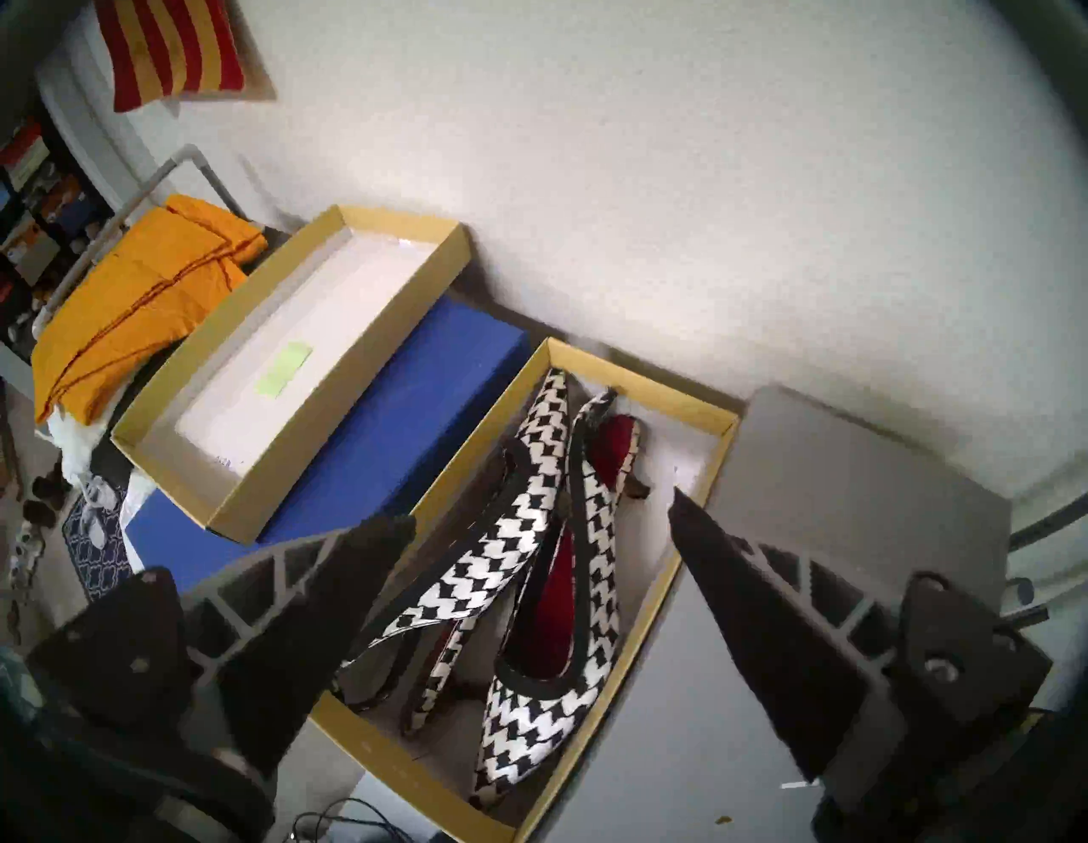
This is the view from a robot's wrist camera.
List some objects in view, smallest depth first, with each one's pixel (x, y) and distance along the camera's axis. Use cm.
1. black and white shoe: [585, 629]; 21.8 cm
2. black and white shoe: [466, 579]; 23.9 cm
3. blue box: [412, 418]; 28.2 cm
4. green sticky note: [282, 369]; 30.9 cm
5. open shoe box: [350, 286]; 35.4 cm

